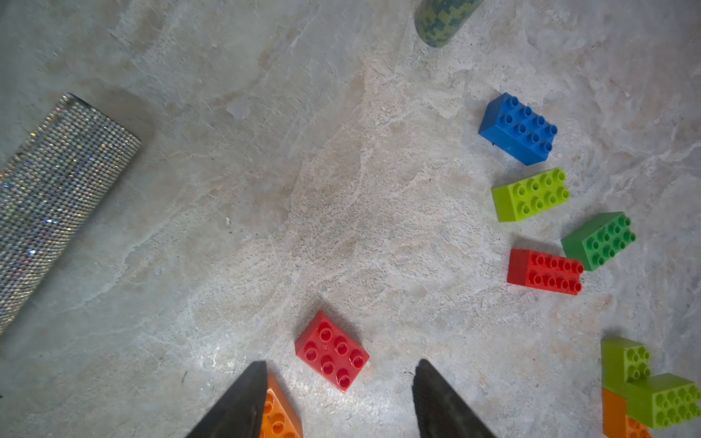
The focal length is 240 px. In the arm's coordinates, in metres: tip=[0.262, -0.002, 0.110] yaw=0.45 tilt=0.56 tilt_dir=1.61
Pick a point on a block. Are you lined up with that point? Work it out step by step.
Block: at (327, 349)
Spot straight below the gripper: (310, 304)
Error right in the picture ≈ 0.011 m
Error up in the picture ≈ -0.026 m
Picture right, in the arm's axes = (cos(yaw), sin(yaw)) = (cos(0.45), sin(0.45)) = (0.900, 0.435)
Picture up, in the arm's axes = (-sin(yaw), cos(yaw)) = (-0.435, 0.900)
Move = error right × picture right + error up × picture up = 0.011 × (0.900, 0.435) + (-0.026) × (-0.435, 0.900) = (0.021, -0.019) m
Target = tip + move = (0.262, -0.002) + (0.021, -0.019) = (0.283, -0.021) m
Length of the move = √(0.021² + (-0.019)²) = 0.028 m
Lined up (within 0.02 m)? 0.028 ≥ 0.02, so no
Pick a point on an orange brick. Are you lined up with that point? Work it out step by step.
Orange brick: at (281, 422)
Spot straight below the gripper: (310, 304)
Error right in the picture ≈ -0.021 m
Error up in the picture ≈ -0.070 m
Picture right, in the arm's axes = (cos(yaw), sin(yaw)) = (cos(0.45), sin(0.45)) = (0.900, 0.435)
Picture up, in the arm's axes = (-sin(yaw), cos(yaw)) = (-0.435, 0.900)
Move = error right × picture right + error up × picture up = -0.021 × (0.900, 0.435) + (-0.070) × (-0.435, 0.900) = (0.012, -0.072) m
Target = tip + move = (0.262, -0.002) + (0.012, -0.072) = (0.274, -0.074) m
Length of the move = √(0.012² + (-0.072)²) = 0.073 m
Lined up (within 0.02 m)? 0.073 ≥ 0.02, so no
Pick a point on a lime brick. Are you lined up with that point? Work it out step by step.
Lime brick: at (624, 353)
Spot straight below the gripper: (310, 304)
Error right in the picture ≈ 0.307 m
Error up in the picture ≈ -0.057 m
Picture right, in the arm's axes = (cos(yaw), sin(yaw)) = (cos(0.45), sin(0.45)) = (0.900, 0.435)
Picture up, in the arm's axes = (-sin(yaw), cos(yaw)) = (-0.435, 0.900)
Move = error right × picture right + error up × picture up = 0.307 × (0.900, 0.435) + (-0.057) × (-0.435, 0.900) = (0.301, 0.082) m
Target = tip + move = (0.262, -0.002) + (0.301, 0.082) = (0.563, 0.080) m
Length of the move = √(0.301² + 0.082²) = 0.312 m
Lined up (within 0.02 m)? 0.312 ≥ 0.02, so no
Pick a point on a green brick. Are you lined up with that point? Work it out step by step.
Green brick: at (529, 196)
Spot straight below the gripper: (310, 304)
Error right in the picture ≈ 0.192 m
Error up in the picture ≈ 0.083 m
Picture right, in the arm's axes = (cos(yaw), sin(yaw)) = (cos(0.45), sin(0.45)) = (0.900, 0.435)
Picture up, in the arm's axes = (-sin(yaw), cos(yaw)) = (-0.435, 0.900)
Move = error right × picture right + error up × picture up = 0.192 × (0.900, 0.435) + 0.083 × (-0.435, 0.900) = (0.137, 0.158) m
Target = tip + move = (0.262, -0.002) + (0.137, 0.158) = (0.399, 0.156) m
Length of the move = √(0.137² + 0.158²) = 0.209 m
Lined up (within 0.02 m)? 0.209 ≥ 0.02, so no
